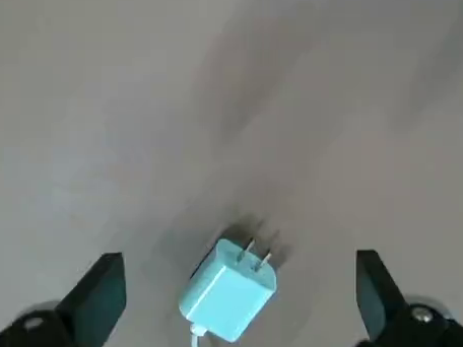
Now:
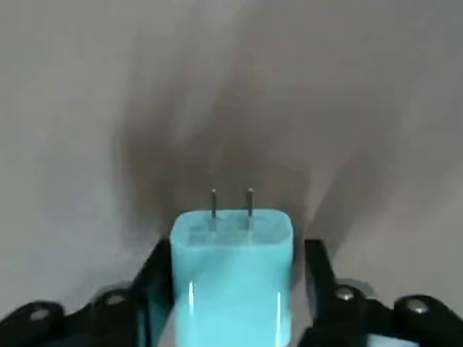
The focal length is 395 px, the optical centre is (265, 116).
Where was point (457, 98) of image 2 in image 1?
[403, 209]
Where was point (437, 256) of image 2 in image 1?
hidden
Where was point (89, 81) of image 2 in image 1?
[186, 157]
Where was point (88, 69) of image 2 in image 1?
[187, 150]
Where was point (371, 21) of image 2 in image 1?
[360, 156]
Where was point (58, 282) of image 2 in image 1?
[135, 268]
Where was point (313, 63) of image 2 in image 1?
[321, 173]
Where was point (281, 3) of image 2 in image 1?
[310, 136]
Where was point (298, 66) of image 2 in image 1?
[311, 173]
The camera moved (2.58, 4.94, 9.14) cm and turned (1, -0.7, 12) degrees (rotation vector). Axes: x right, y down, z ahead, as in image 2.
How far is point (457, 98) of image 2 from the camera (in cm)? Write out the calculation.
In image 1: (403, 209)
Lens distortion: small
Corrected for the turn = (403, 209) rotated by (-1, 0.7, -12) degrees = (426, 185)
Shift in y = 185 - 98 = 87 px
Pixels from centre = 185 - 116 = 69 px
Depth = (focal length * move down - pixels from centre * move ahead) / shift = (395 * 4.94 - 69 * 9.14) / 87 = (1951.3 - 630.66) / 87 = 1320.64 / 87 = 15.2 cm
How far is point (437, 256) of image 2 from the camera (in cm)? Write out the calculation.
In image 1: hidden, so can't triangulate
Depth ≈ 16.5 cm
